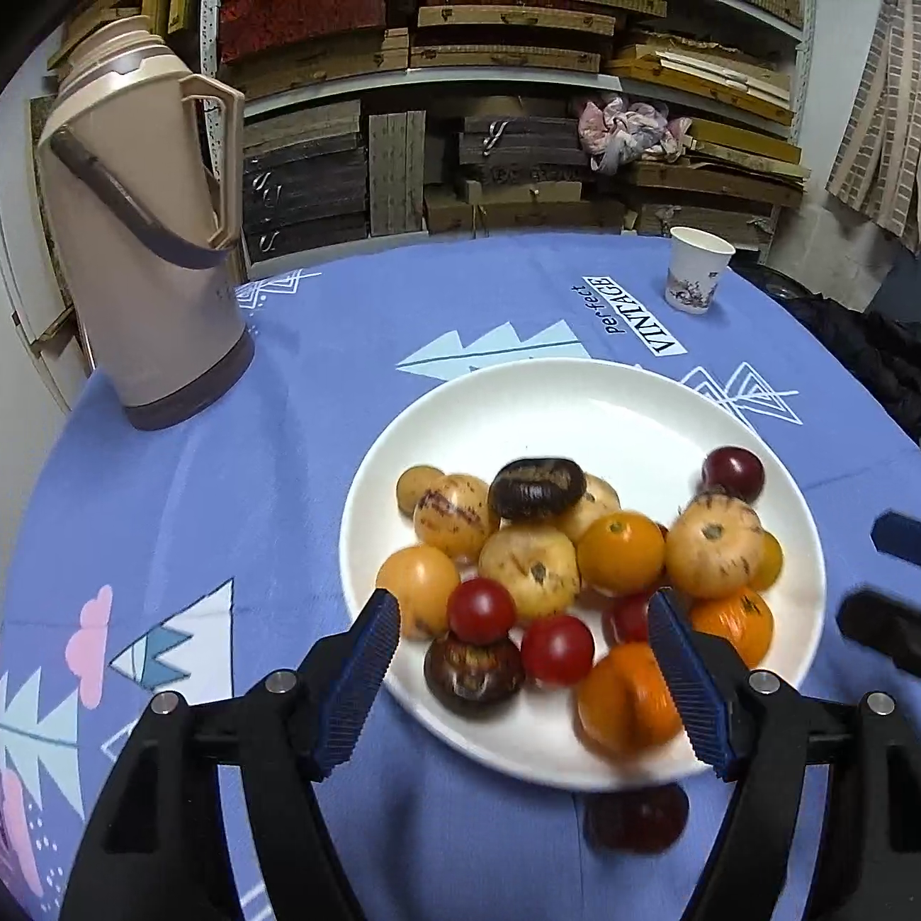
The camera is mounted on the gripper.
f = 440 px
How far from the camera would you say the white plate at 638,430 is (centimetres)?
Its depth is about 28.8 centimetres.
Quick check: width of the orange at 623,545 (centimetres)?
Approximately 3.6 centimetres.
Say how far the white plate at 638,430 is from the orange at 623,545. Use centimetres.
Just about 13.9 centimetres.
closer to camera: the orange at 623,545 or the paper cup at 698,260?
The orange is the nearer one.
